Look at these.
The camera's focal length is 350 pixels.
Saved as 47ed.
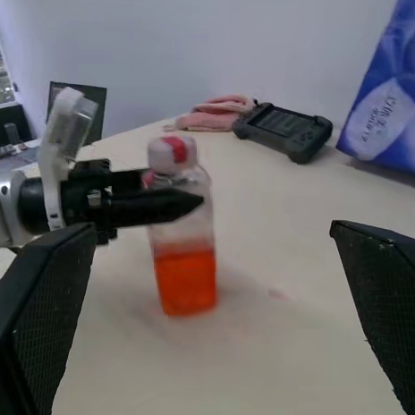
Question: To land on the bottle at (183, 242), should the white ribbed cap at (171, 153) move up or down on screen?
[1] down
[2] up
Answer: [1] down

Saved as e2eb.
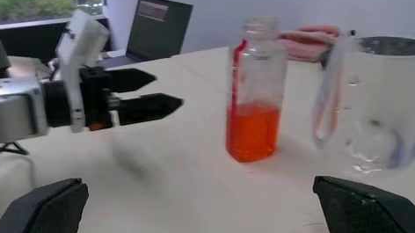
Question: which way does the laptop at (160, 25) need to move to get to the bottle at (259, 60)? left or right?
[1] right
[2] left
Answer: [1] right

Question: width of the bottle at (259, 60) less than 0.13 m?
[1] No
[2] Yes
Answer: [2] Yes

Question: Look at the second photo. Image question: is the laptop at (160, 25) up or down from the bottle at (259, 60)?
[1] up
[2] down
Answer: [1] up

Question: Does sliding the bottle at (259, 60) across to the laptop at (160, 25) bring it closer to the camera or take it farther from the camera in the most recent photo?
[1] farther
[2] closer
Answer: [1] farther

